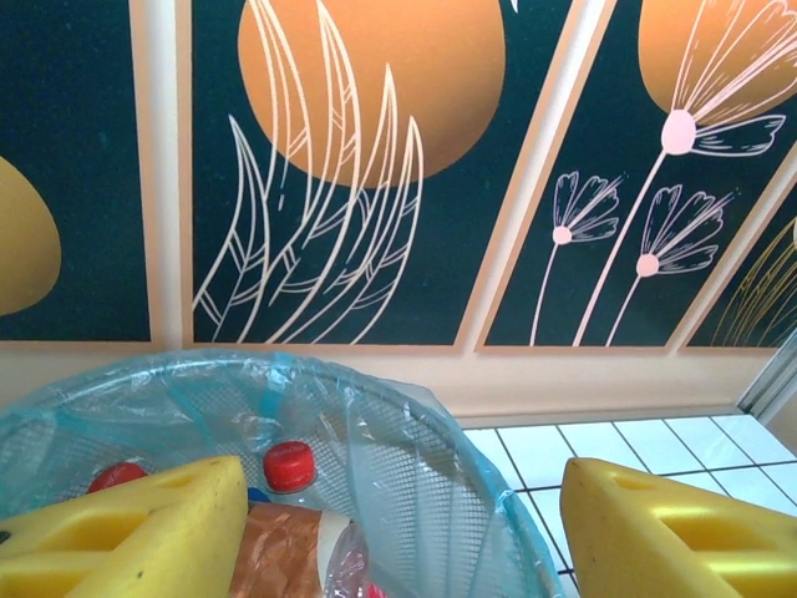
Do you know how wide the red cap near x=289, y=464 is? Report lengths in cm. Roughly 2.9 cm.
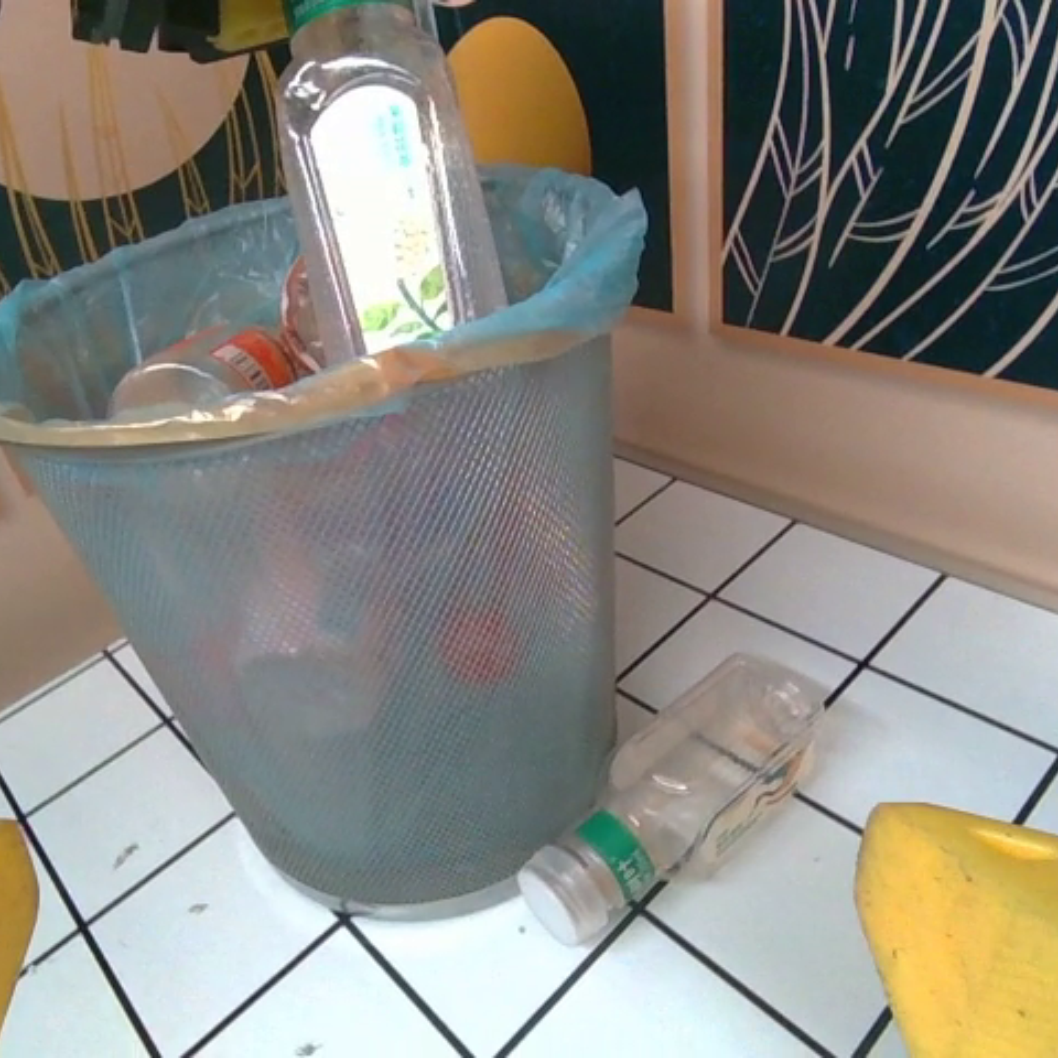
Do you know how wide the bottle near x=693, y=783 is? Report lengths in cm. Roughly 6.8 cm.
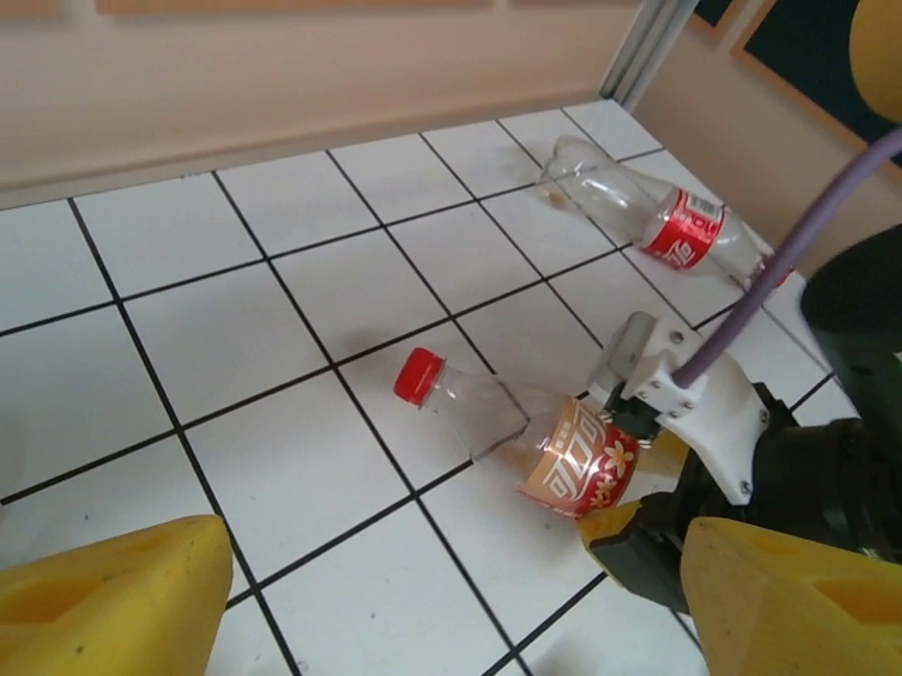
Do you know how wide the cap near x=420, y=372 is? Report lengths in cm. Roughly 1.9 cm.
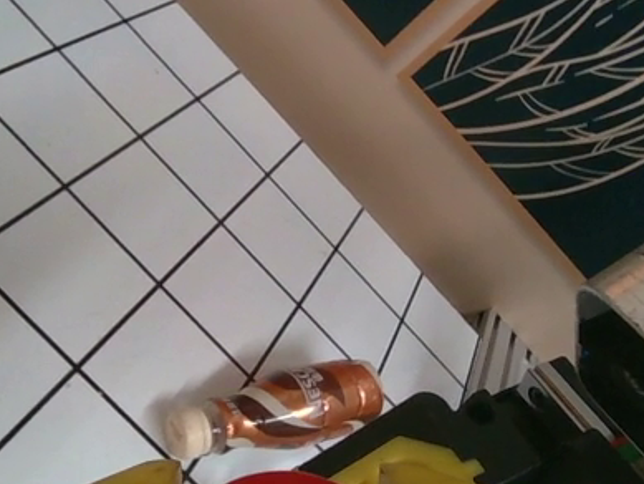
Do you know how wide the brown-label bottle is? Report lengths in cm. Roughly 4.6 cm.
